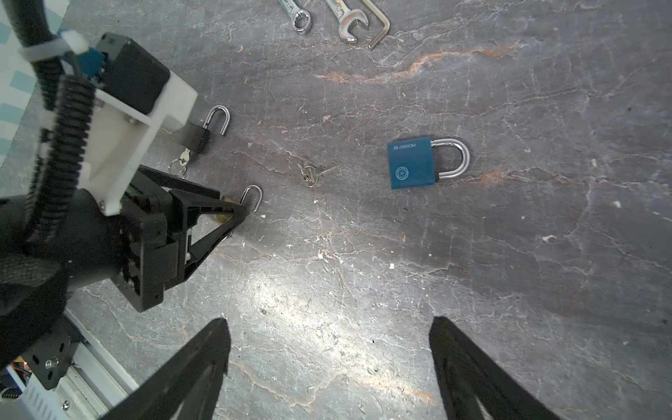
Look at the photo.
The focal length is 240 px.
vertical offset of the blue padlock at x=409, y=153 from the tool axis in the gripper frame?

up 1.3 in

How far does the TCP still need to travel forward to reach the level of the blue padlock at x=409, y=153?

5.0 in

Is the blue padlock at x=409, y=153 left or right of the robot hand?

right

